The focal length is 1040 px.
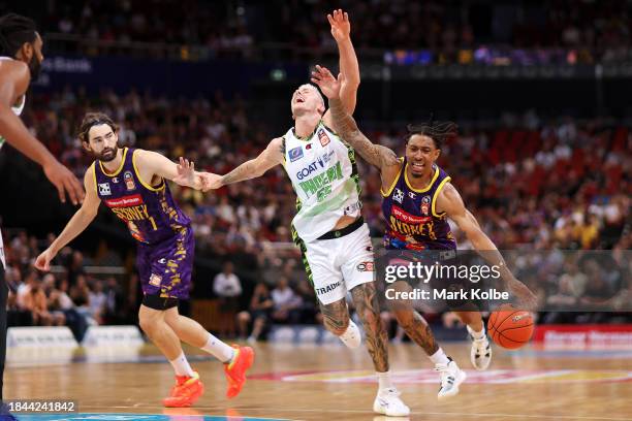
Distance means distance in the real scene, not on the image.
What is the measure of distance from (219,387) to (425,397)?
2411 millimetres

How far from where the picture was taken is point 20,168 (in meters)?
25.4

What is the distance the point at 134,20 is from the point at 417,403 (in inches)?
1015

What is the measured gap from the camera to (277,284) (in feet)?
73.5

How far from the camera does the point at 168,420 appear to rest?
8.08 m

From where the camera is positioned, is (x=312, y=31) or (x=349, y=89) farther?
(x=312, y=31)

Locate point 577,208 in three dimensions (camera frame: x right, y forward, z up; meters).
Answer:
(6.02, 23.95, 0.04)

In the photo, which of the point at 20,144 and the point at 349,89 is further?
the point at 349,89

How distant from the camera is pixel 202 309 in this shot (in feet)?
72.7

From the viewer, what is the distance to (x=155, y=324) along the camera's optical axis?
9.45 metres

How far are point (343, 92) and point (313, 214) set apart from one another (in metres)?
1.07

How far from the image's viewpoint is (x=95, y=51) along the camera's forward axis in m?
30.8

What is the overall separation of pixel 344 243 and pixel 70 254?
45.1ft

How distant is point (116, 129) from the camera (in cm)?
930

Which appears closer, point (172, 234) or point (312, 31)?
point (172, 234)

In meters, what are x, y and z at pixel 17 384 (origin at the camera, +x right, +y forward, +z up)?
(-3.23, 11.27, -1.88)

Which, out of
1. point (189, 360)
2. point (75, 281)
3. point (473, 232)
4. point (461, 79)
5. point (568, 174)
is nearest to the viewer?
point (473, 232)

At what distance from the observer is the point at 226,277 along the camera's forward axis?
22.0m

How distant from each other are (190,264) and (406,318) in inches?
83.7

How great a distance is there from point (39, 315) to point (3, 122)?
13740 millimetres

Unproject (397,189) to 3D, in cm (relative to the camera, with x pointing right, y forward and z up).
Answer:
(68, 879, 18)

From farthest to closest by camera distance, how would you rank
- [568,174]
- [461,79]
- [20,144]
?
[461,79], [568,174], [20,144]

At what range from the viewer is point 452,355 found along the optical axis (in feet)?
53.9
